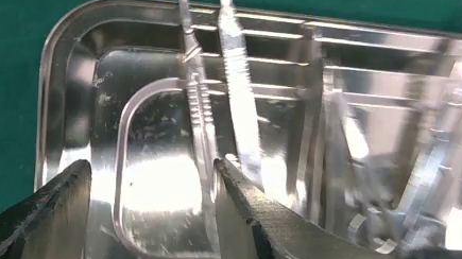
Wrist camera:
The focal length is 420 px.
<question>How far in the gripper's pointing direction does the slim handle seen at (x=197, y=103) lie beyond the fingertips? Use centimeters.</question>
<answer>4.7</answer>
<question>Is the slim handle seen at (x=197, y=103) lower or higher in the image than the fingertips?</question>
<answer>higher</answer>
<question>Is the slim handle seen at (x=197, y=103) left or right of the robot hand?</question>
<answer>right</answer>
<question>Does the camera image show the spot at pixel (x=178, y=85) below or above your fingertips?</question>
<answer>above</answer>
